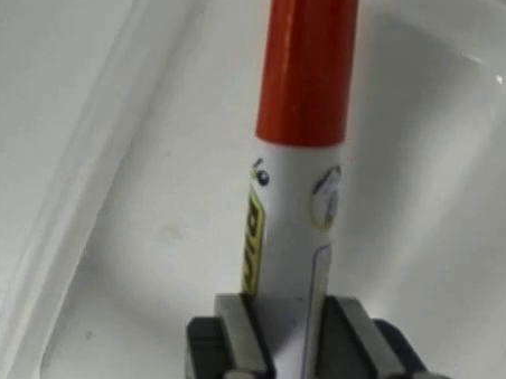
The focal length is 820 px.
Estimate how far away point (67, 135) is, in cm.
21.1
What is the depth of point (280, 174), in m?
0.151
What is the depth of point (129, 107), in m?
0.208
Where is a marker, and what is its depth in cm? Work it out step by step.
Position in the image: (297, 172)
Endpoints: (252, 174), (340, 185)
Apparent size = √((340 − 252)² + (185 − 174)²) = 89 px
Actual size ≈ 1.7 cm
Distance from the camera = focal length × actual size / apparent size = 820 × 1.7 / 89 = 15.7 cm
